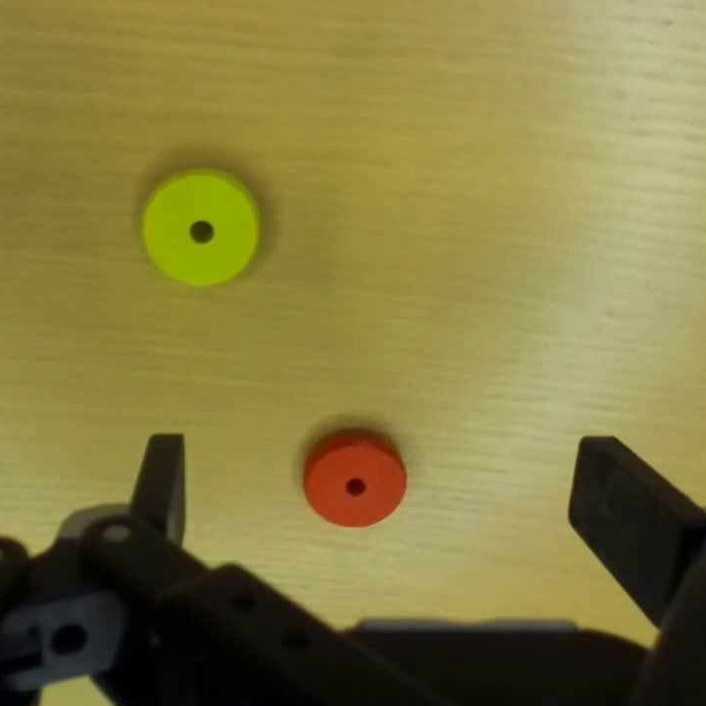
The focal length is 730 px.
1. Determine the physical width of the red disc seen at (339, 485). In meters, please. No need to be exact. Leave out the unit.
0.04
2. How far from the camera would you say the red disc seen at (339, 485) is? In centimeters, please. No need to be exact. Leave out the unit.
26
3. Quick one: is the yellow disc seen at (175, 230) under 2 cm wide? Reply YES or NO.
NO
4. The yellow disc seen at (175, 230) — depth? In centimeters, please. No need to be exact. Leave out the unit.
23
